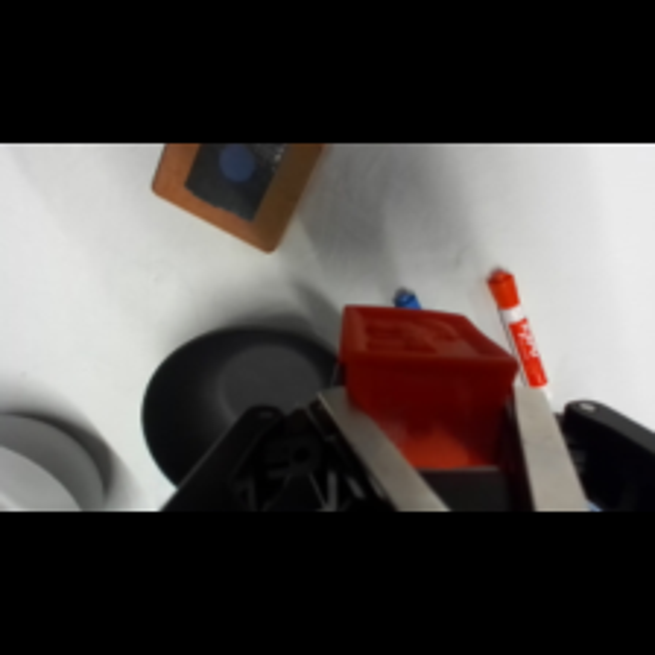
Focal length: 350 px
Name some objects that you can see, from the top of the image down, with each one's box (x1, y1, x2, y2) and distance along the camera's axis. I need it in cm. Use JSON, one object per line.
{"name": "brown picture frame", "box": [152, 143, 325, 251], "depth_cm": 23.7}
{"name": "red marker", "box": [488, 269, 547, 392], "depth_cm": 26.9}
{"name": "blue marker", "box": [395, 289, 424, 310], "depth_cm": 27.8}
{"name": "black bowl", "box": [143, 328, 336, 485], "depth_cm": 30.9}

